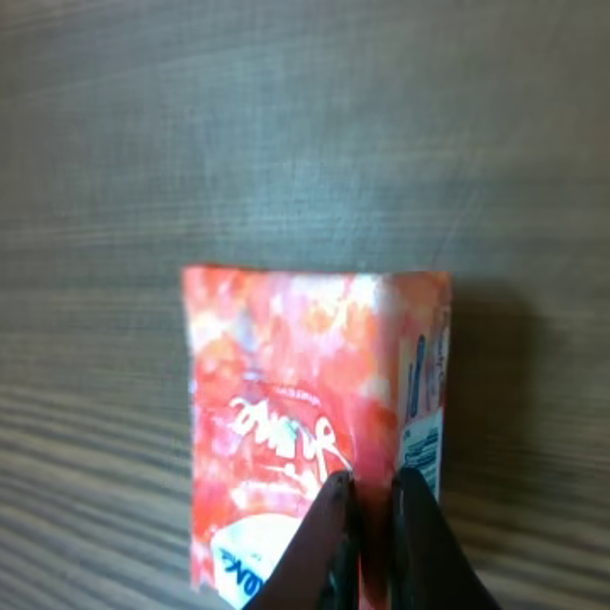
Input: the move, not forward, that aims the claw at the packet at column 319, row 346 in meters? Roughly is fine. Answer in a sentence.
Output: In the plane at right angles to the fingers, the tool must move to align with the packet at column 319, row 346 by 0.01 m to the left and 0.02 m up.
